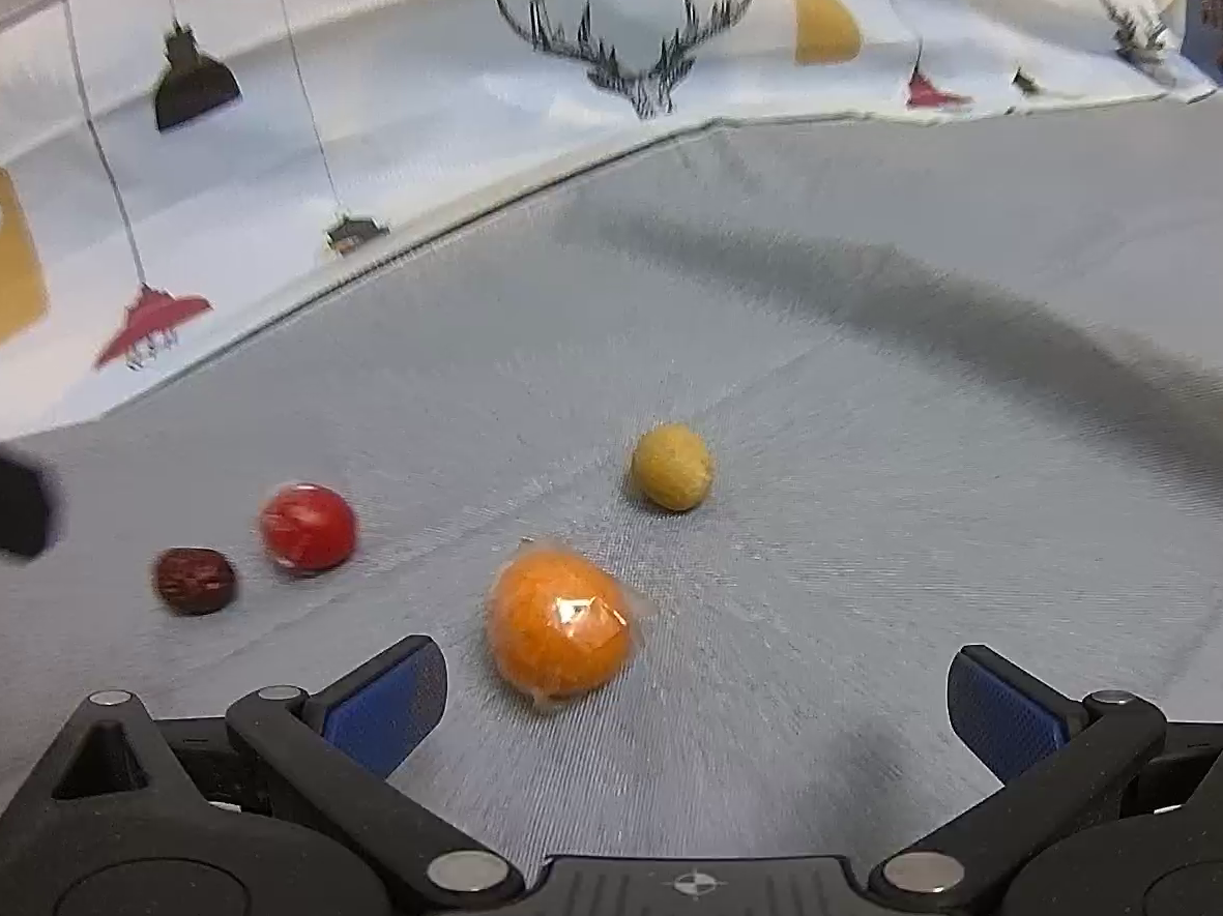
Which vertical line of a 3x3 composition grid lies farther from the printed deer-pattern cloth near (288, 95): right or left?
Answer: Right
If the image is read out row by row starting from the top, is the orange near (558, 619) reached after the yellow fruit near (673, 460)?
Answer: Yes
